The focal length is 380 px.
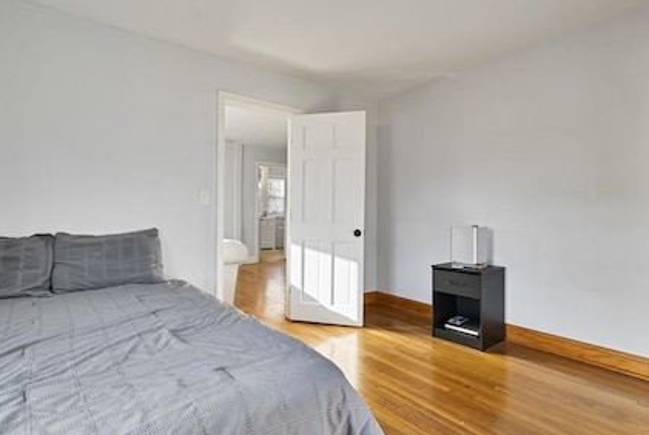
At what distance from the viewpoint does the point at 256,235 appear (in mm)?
7594

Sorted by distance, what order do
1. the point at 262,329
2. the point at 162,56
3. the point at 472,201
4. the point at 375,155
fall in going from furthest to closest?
the point at 375,155
the point at 472,201
the point at 162,56
the point at 262,329

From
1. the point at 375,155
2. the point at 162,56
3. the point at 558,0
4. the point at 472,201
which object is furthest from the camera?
the point at 375,155

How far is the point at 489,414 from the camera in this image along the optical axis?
208 centimetres

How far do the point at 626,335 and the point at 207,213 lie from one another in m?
3.22

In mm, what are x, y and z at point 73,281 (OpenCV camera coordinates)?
(-1494, 376, 2282)

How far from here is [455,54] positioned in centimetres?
318

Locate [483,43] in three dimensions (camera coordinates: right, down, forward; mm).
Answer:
(1259, -1381, 2971)

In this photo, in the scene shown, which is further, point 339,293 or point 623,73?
point 339,293

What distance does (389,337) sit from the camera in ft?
11.0

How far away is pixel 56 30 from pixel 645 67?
390 cm

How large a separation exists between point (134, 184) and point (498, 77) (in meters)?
3.13

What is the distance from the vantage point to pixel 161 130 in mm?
2942

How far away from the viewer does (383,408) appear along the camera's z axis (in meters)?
2.15

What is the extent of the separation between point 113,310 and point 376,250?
312 cm

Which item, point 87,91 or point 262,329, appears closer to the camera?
point 262,329

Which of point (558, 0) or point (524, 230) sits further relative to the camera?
point (524, 230)

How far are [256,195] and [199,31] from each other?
198 inches

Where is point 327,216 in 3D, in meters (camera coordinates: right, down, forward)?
(0.03, -0.01, 3.77)

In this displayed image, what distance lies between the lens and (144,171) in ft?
9.40

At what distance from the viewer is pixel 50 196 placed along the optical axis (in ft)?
8.14

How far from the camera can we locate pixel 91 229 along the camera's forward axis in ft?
8.65

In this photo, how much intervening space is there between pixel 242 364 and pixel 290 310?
268 cm
